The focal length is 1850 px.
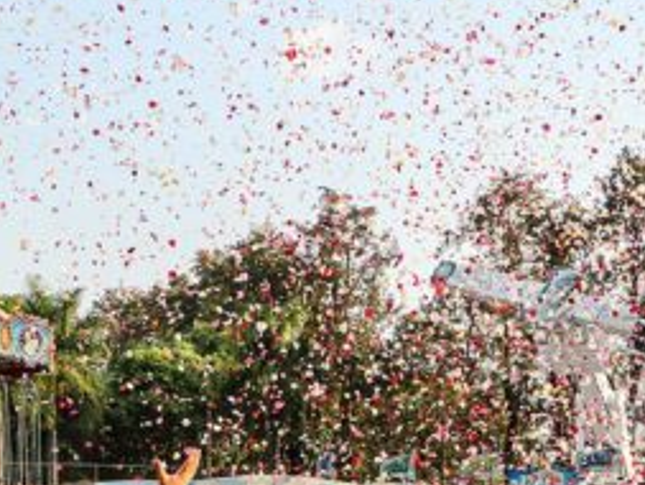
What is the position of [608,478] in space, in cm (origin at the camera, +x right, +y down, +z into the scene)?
(418, 346, 2676)

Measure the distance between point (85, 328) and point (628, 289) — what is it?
35338 millimetres

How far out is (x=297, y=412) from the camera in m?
49.6

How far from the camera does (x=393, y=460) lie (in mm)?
40029

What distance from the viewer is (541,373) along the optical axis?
1184 inches

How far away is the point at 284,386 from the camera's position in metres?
51.7

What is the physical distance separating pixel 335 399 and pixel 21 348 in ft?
28.5

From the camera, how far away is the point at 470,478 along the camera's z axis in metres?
37.3

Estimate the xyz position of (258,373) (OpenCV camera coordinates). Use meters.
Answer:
(-1.82, 3.80, 53.82)

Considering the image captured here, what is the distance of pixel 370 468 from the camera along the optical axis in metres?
44.8

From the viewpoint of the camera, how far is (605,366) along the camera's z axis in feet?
88.5

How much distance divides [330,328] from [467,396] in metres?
8.34

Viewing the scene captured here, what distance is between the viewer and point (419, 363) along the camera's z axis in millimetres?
40530

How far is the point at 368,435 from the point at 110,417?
1653 cm

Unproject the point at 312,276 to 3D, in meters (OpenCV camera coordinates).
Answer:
(-0.25, 0.92, 49.40)

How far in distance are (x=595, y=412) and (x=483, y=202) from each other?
9185mm

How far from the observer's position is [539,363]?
1127 inches
